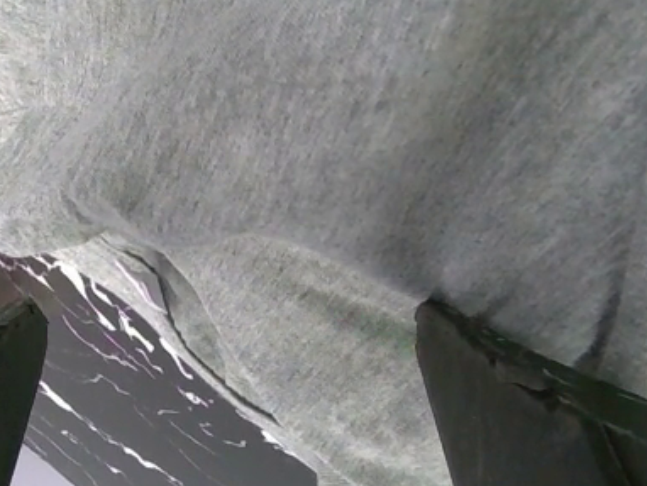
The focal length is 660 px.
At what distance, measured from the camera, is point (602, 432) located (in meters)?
0.08

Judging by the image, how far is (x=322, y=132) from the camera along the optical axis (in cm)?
12.9

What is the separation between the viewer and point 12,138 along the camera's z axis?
0.570 feet

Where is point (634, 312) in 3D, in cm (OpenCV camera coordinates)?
(5.2, 1.2, 11.9)

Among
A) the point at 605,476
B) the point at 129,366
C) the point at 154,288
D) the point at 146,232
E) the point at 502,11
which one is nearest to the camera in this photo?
the point at 605,476

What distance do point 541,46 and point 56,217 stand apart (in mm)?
121

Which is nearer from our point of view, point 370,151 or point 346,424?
point 370,151

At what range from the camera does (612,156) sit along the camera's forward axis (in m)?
0.11

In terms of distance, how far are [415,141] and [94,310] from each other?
0.552 feet

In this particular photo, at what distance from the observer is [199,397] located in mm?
242

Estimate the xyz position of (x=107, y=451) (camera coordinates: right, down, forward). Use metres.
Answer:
(-0.113, 0.109, 0.336)

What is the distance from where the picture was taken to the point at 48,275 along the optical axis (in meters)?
0.25

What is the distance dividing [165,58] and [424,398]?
9.6 cm

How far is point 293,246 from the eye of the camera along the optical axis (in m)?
0.15

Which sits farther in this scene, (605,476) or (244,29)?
(244,29)

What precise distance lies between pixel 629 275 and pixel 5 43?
15.2 centimetres

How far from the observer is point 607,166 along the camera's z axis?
0.11 meters

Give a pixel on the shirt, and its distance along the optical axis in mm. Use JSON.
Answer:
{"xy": [341, 71], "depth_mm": 123}
